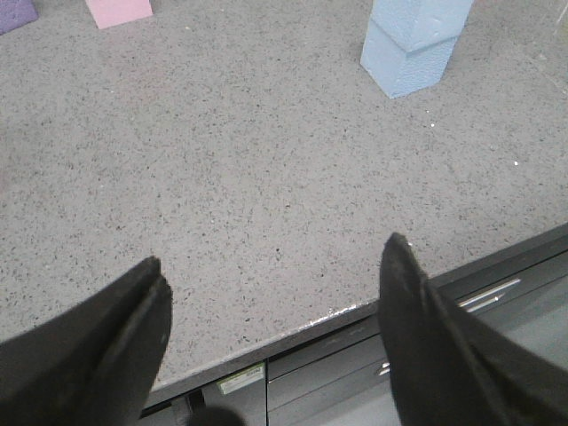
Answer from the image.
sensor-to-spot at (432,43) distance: 396 mm
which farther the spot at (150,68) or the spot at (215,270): The spot at (150,68)
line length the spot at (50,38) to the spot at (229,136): 248 mm
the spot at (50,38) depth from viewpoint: 482 mm
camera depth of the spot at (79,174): 380 mm
